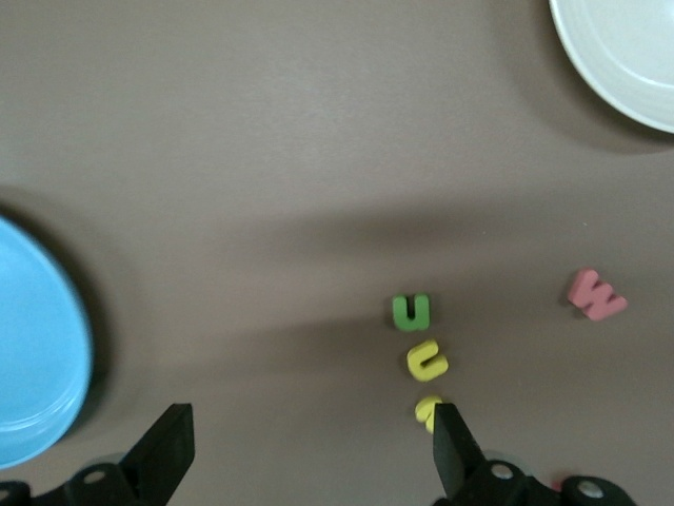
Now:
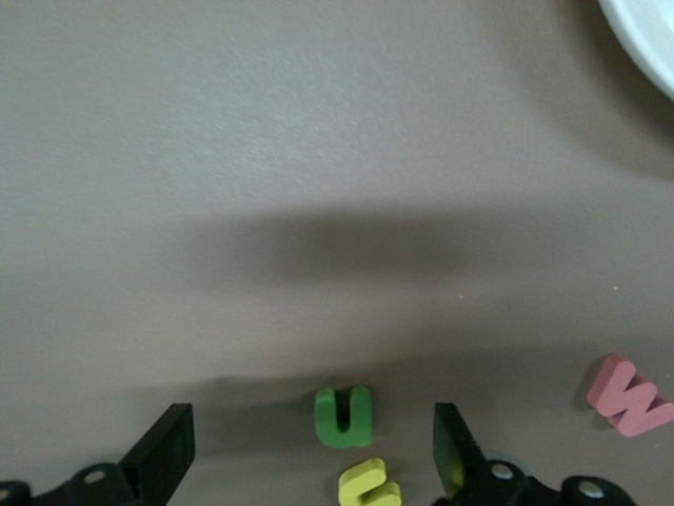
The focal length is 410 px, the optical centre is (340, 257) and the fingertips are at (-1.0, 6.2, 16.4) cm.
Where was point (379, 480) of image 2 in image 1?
[434, 351]
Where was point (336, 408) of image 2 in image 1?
[406, 304]
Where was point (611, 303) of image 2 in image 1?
[582, 234]
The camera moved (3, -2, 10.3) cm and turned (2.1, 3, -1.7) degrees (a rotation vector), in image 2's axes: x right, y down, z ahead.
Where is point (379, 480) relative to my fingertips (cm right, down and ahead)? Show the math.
Match in image 1: (434, 351)
Lens distortion: small
Without the rotation = (434, 351) rotated by (-2.1, -3, 1.7) degrees = (409, 368)
Parallax in y = 368 − 480 = -112 px
Pixels from centre = 368 − 257 = 111 px
Depth = (focal length × move down − pixels from centre × move ahead) / parallax = (410 × (-2) − 111 × 10.3) / (-112) = (-820 − 1143.3) / (-112) = -1963.3 / (-112) = 17.5 cm
Right of the camera = (x − centre x) × depth / focal length = (379 − 340) × 17.5 / 410 = 1.7 cm
Down from the camera = (y − centre y) × depth / focal length = (480 − 257) × 17.5 / 410 = 9.5 cm
From the fingertips = (right, down, depth) − fingertips = (1.7, 9.5, 17.5) − (-1.0, 6.2, 16.4) = (2.7, 3.3, 1.1) cm
Between the fingers? no
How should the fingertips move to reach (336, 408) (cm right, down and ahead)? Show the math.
Match in image 1: (406, 304)
Lens distortion: small
Without the rotation = (406, 304) rotated by (-2.1, -3, 1.7) degrees = (383, 321)
Parallax in y = 321 − 408 = -87 px
Pixels from centre = 321 − 257 = 64 px
Depth = (focal length × move down − pixels from centre × move ahead) / parallax = (410 × (-2) − 64 × 10.3) / (-87) = (-820 − 659.2) / (-87) = -1479.2 / (-87) = 17.0 cm
Right of the camera = (x − centre x) × depth / focal length = (336 − 340) × 17.0 / 410 = -0.2 cm
Down from the camera = (y − centre y) × depth / focal length = (408 − 257) × 17.0 / 410 = 6.3 cm
From the fingertips = (right, down, depth) − fingertips = (-0.2, 6.3, 17.0) − (-1.0, 6.2, 16.4) = (0.8, 0.1, 0.6) cm
Between the fingers? maybe
